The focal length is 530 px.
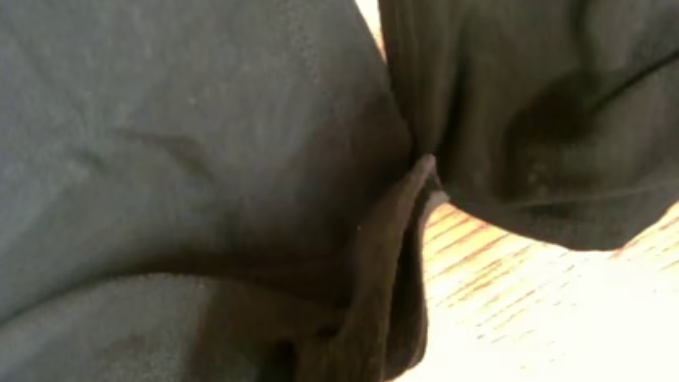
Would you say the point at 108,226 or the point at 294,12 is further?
the point at 108,226

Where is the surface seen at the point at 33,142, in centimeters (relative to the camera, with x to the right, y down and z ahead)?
(-11.2, -1.8, 18.6)

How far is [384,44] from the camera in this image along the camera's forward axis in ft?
0.560

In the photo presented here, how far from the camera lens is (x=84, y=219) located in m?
0.192

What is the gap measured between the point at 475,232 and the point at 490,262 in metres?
0.012

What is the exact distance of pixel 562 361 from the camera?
0.201 meters

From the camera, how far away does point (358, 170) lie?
0.608ft

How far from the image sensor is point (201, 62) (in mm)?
178

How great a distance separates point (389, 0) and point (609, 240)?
0.342 feet

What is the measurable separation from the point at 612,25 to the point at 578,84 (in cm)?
1.9

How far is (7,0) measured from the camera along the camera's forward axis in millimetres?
177

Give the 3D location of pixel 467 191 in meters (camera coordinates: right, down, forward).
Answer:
(0.039, 0.000, 0.163)

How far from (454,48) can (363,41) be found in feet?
0.102

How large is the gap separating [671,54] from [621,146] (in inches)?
1.28

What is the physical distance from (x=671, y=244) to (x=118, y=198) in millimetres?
195

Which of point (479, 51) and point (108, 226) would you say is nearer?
point (479, 51)

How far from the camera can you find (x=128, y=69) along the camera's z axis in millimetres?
180

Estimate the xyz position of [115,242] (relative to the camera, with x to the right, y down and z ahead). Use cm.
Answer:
(-8.5, 1.9, 19.7)

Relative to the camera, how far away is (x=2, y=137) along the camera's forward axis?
187 mm

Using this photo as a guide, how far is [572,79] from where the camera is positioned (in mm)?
162

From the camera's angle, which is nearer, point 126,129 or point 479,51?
point 479,51
